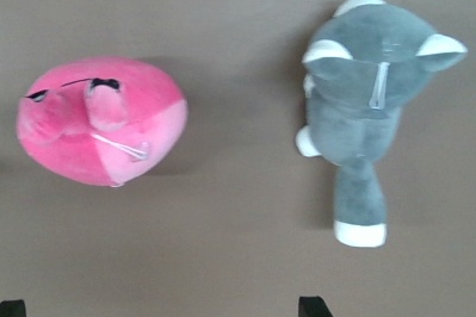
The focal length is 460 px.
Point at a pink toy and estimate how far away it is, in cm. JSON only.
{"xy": [102, 119], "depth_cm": 42.0}
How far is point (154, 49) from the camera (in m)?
0.588
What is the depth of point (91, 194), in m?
0.635
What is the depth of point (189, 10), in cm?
57.4
